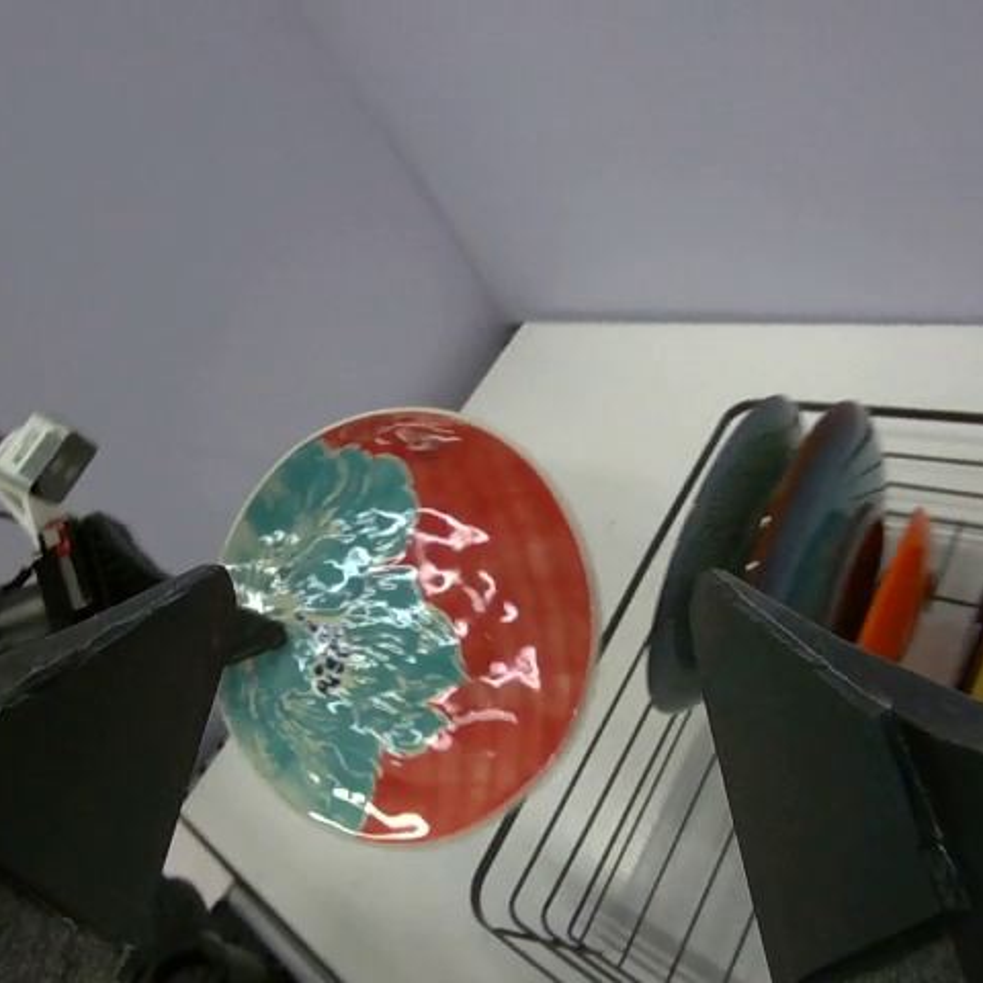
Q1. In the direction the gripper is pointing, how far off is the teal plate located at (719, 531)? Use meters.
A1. roughly 0.179 metres

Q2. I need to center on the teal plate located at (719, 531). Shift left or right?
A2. right

